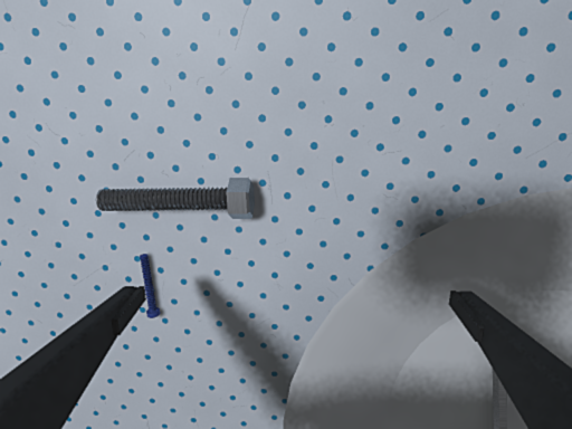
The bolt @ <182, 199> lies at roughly 16.0 cm from the camera.
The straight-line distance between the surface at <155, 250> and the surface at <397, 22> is 14.2 cm.
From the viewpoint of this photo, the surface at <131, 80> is 16.0 cm away.
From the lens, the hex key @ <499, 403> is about 17.9 cm away.
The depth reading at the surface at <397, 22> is 14.6 cm.
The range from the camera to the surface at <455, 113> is 15.4 cm.
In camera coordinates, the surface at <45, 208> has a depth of 17.9 cm.
